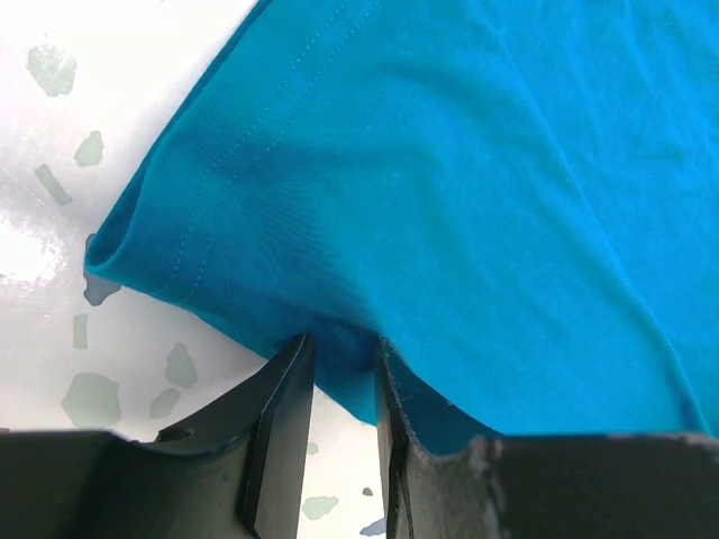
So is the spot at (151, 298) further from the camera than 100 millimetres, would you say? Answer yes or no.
yes
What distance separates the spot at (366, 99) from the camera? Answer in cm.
Roughly 13.8 centimetres.
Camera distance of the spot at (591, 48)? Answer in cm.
The spot at (591, 48) sits about 17.2 centimetres away.
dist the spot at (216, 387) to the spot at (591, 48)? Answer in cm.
It comes to 19.1 centimetres.
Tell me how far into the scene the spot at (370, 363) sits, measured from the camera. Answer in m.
I'd estimate 0.166 metres.
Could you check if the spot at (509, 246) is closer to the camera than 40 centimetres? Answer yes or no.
yes
